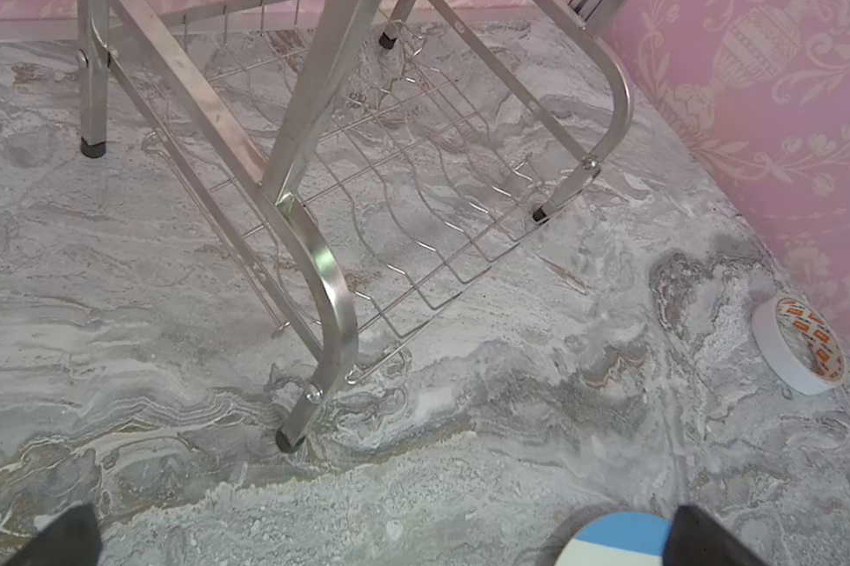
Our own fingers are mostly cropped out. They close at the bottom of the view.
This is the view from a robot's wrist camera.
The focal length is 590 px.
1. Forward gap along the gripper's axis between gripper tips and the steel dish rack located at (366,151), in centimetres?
41.4 centimetres
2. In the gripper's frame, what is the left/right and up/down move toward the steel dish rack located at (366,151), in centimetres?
left: 0.7 centimetres, down: 10.2 centimetres
